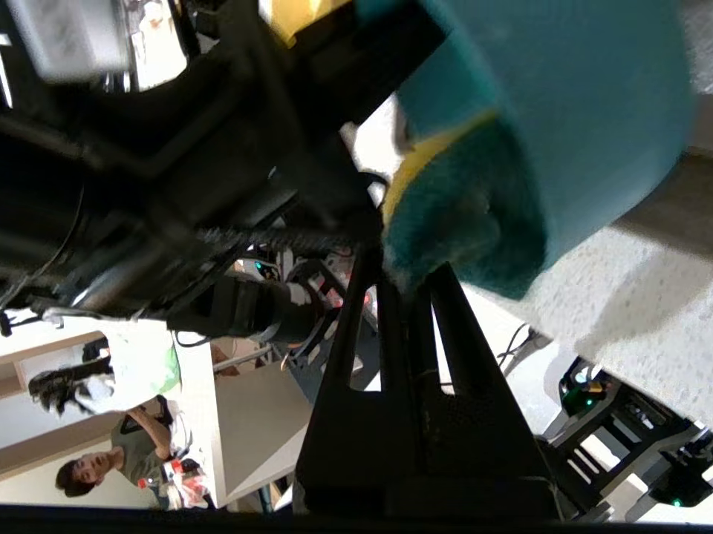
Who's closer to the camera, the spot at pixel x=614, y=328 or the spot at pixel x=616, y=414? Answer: spot at pixel x=614, y=328
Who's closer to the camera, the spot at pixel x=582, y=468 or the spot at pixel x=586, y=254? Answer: spot at pixel x=586, y=254
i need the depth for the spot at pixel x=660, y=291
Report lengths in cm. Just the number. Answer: 28.7
